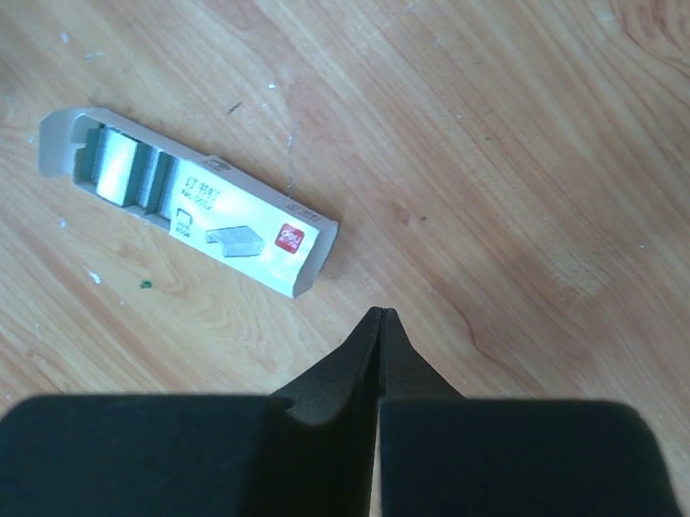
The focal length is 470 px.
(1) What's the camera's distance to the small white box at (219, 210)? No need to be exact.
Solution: Its depth is about 16 centimetres.
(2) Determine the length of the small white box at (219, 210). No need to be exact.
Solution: About 11 centimetres.
